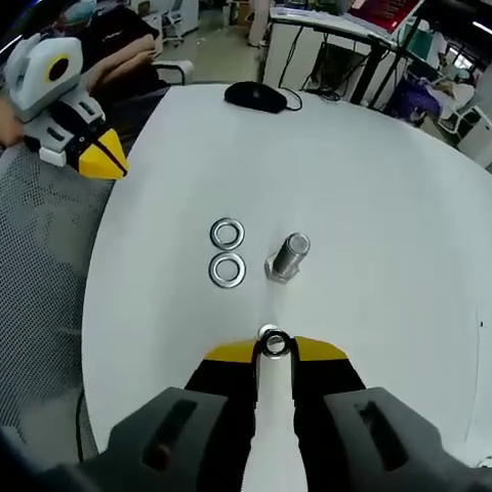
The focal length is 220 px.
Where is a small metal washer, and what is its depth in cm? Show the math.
Position in the image: (224, 256)
Endpoints: (209, 270), (245, 270)
Apparent size = 245 - 209 = 36 px
Real size ~ 3.6 cm
Distance from the camera = focal length * real size / apparent size = 220 * 3.6 / 36 = 22.0 cm
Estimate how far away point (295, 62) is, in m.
1.405
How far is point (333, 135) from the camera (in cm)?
32.0
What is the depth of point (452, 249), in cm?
27.2
